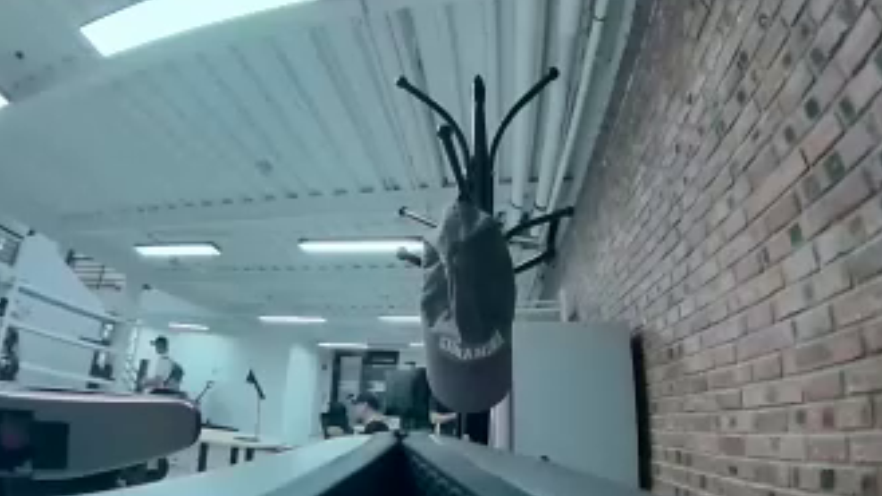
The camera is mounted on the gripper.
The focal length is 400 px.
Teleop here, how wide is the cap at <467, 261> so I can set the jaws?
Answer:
120 millimetres
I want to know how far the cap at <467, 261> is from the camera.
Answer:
498 millimetres
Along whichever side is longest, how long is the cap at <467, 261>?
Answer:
295 millimetres
